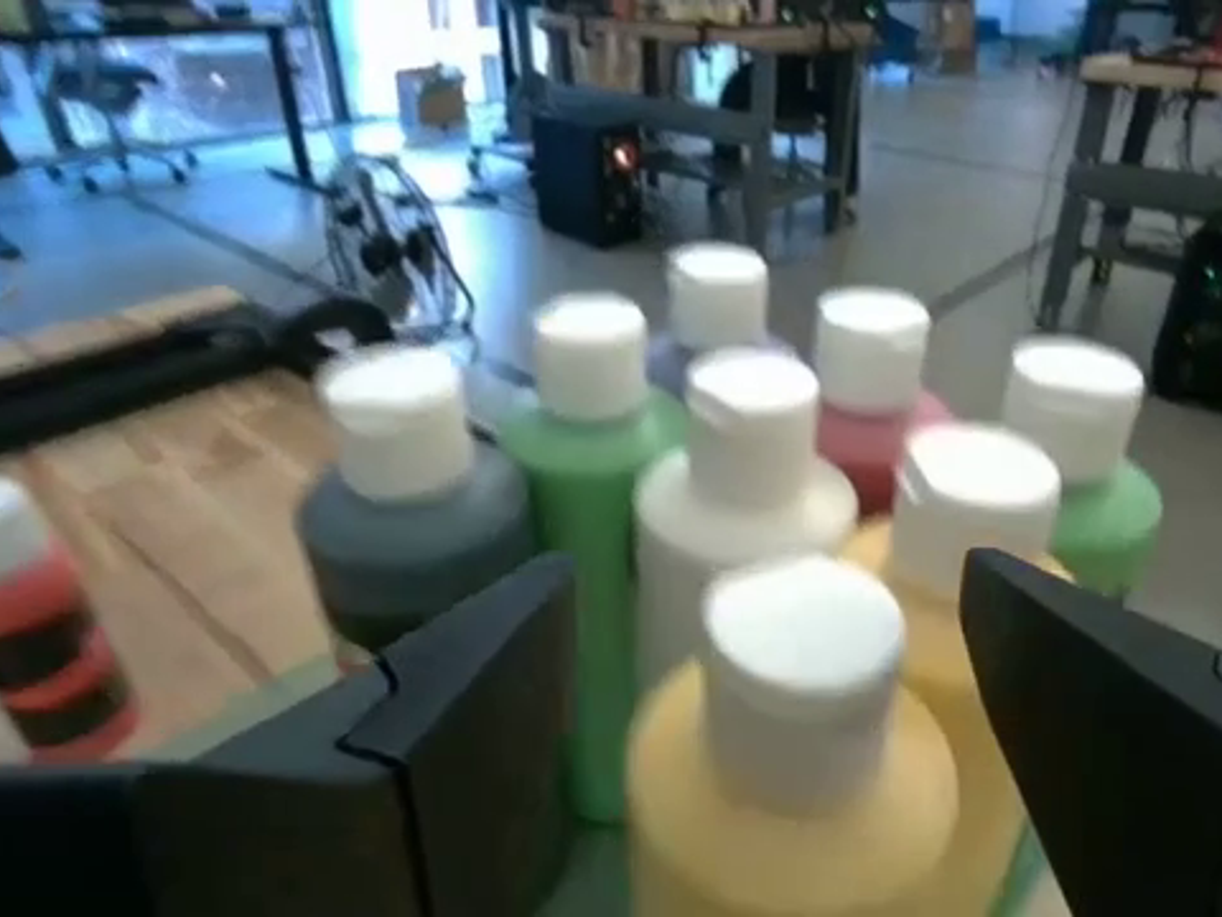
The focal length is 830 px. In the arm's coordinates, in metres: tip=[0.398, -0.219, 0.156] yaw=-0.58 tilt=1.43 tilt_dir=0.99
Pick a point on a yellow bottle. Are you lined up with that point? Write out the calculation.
Yellow bottle: at (790, 739)
Spot straight below the gripper: (790, 611)
Gap right in the picture ≈ -0.001 m
Gap up in the picture ≈ -0.013 m
Picture right, in the arm's axes = (cos(yaw), sin(yaw)) = (cos(-0.58), sin(-0.58)) = (0.836, -0.548)
Picture up, in the arm's axes = (-sin(yaw), cos(yaw)) = (0.548, 0.836)
Move = gap right · picture right + gap up · picture up = -0.001 · (0.836, -0.548) + (-0.013) · (0.548, 0.836) = (-0.008, -0.010) m
New position = tip + move = (0.398, -0.219) + (-0.008, -0.010) = (0.390, -0.229) m
Distance to move = √((-0.008)² + (-0.010)²) = 0.013 m
Lined up (within 0.02 m)? 0.013 < 0.02, so yes
